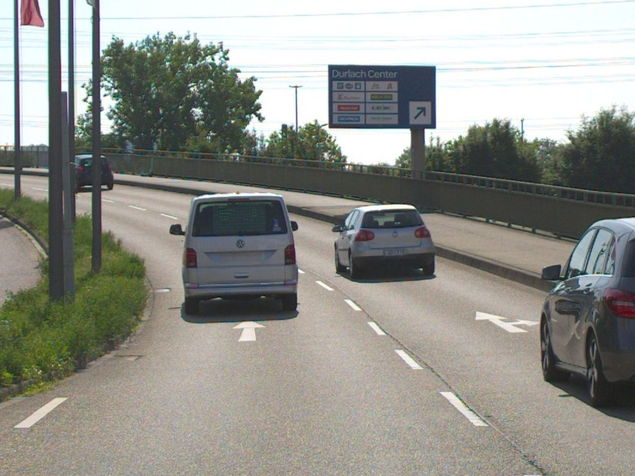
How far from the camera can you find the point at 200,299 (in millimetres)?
32709

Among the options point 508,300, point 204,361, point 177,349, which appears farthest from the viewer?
point 508,300

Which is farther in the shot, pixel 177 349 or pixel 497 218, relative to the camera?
pixel 497 218

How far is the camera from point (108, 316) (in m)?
23.3

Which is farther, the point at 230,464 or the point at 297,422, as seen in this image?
the point at 297,422

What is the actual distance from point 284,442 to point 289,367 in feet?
19.9

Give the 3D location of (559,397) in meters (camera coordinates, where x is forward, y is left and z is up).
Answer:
(16.25, -1.91, -1.25)

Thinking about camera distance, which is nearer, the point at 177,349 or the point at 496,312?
the point at 177,349

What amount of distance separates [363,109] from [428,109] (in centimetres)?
216

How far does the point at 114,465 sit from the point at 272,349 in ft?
32.6

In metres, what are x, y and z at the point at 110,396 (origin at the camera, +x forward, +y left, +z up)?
(16.43, 1.65, -1.26)

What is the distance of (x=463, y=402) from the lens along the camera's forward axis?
1567cm

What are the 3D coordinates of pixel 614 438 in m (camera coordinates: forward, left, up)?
(13.38, -1.93, -1.29)

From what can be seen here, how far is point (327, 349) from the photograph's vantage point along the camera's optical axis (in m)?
21.8

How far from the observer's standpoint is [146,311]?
1145 inches

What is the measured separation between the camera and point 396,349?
70.9 ft

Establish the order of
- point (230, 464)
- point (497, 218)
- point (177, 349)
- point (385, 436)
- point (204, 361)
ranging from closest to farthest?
point (230, 464) < point (385, 436) < point (204, 361) < point (177, 349) < point (497, 218)

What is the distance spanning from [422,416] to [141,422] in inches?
80.0

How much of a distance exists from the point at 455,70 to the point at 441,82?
61 cm

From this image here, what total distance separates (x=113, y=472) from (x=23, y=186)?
6126 centimetres

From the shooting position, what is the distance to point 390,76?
65844 mm

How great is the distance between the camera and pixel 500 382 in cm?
1741

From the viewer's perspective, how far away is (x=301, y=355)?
2090 centimetres
